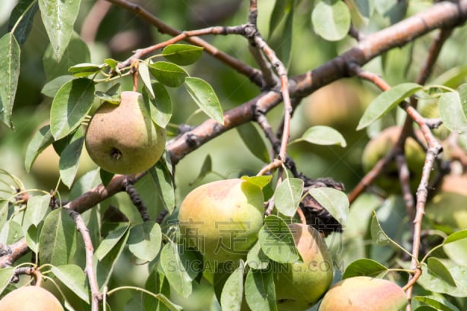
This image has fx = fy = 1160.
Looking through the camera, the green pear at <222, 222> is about 81.8 centimetres away.
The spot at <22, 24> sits 96.3 centimetres from the camera.
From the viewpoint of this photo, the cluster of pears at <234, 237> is 82.1 centimetres away.
